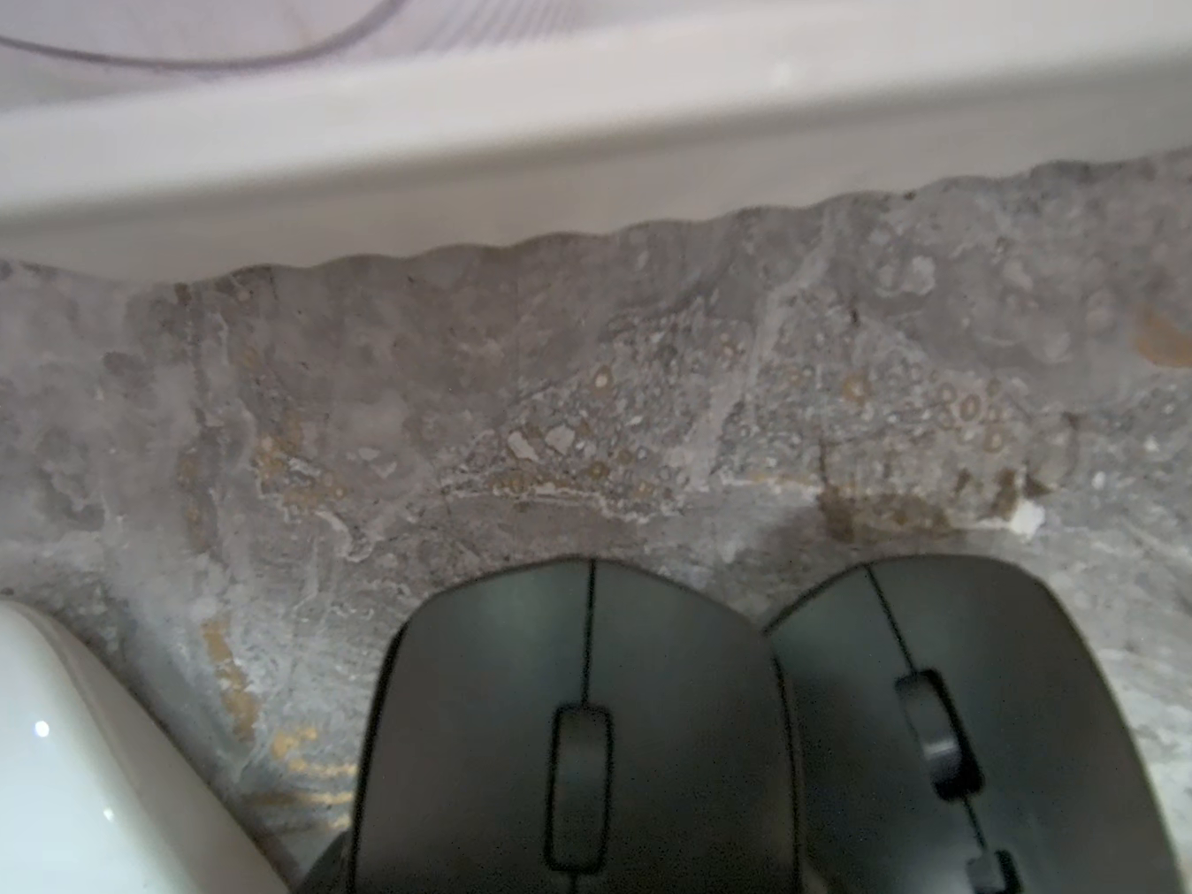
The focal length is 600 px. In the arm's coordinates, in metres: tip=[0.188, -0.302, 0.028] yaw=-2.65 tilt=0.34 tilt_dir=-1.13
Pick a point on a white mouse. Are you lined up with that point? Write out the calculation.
White mouse: pixel (11, 865)
Spot straight below the gripper: (563, 777)
Gap right in the image ≈ -0.087 m
Gap up in the image ≈ -0.001 m
Image right, in the arm's axes = (cos(yaw), sin(yaw)) = (cos(-2.65), sin(-2.65)) = (-0.882, -0.472)
Image up, in the arm's axes = (-sin(yaw), cos(yaw)) = (0.472, -0.882)
Move = gap right × image right + gap up × image up = -0.087 × (-0.882, -0.472) + (-0.001) × (0.472, -0.882) = (0.076, 0.042) m
New position = tip + move = (0.188, -0.302) + (0.076, 0.042) = (0.264, -0.260) m
Length of the move = √(0.076² + 0.042²) = 0.087 m
Lined up (within 0.02 m)? 0.087 ≥ 0.02, so no
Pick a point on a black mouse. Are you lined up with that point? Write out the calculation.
Black mouse: pixel (983, 824)
Spot straight below the gripper: (563, 777)
Gap right in the image ≈ 0.061 m
Gap up in the image ≈ 0.008 m (measured parallel to the ground, though from here the point appears below the landing spot)
Image right, in the arm's axes = (cos(yaw), sin(yaw)) = (cos(-2.65), sin(-2.65)) = (-0.882, -0.472)
Image up, in the arm's axes = (-sin(yaw), cos(yaw)) = (0.472, -0.882)
Move = gap right × image right + gap up × image up = 0.061 × (-0.882, -0.472) + 0.008 × (0.472, -0.882) = (-0.050, -0.036) m
New position = tip + move = (0.188, -0.302) + (-0.050, -0.036) = (0.138, -0.338) m
Length of the move = √((-0.050)² + (-0.036)²) = 0.062 m
Lined up (within 0.02 m)? 0.062 ≥ 0.02, so no
